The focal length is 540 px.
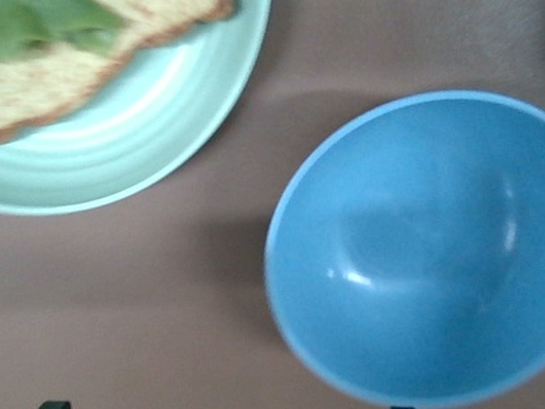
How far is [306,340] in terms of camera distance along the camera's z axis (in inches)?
8.90

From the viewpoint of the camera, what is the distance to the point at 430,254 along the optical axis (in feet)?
0.849

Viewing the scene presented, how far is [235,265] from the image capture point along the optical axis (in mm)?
270

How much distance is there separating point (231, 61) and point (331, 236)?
3.55 inches

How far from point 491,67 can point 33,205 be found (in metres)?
0.212

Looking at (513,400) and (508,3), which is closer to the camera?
(508,3)

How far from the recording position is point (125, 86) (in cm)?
23.7

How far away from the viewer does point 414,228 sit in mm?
256

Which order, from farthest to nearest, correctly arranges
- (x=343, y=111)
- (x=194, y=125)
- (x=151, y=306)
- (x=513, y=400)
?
1. (x=513, y=400)
2. (x=151, y=306)
3. (x=343, y=111)
4. (x=194, y=125)

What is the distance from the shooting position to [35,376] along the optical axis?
28.6 centimetres

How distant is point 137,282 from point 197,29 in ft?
0.415

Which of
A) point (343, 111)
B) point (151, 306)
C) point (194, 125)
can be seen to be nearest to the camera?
point (194, 125)

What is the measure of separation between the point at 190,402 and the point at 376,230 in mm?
142

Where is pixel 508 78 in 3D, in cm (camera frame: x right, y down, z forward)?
(10.7, -5.7, 24.7)

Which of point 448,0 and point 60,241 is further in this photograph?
point 60,241

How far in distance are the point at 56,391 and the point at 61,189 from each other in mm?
125

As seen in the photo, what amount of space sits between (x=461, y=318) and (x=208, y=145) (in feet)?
0.478

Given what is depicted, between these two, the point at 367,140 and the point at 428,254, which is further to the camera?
the point at 428,254

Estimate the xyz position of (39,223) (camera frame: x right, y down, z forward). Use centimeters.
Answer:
(-11.4, 0.9, 26.1)

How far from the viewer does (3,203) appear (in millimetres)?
228

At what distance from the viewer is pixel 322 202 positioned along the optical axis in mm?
237

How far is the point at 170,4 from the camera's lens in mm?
208

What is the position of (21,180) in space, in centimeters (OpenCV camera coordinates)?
(-11.2, -1.1, 23.8)
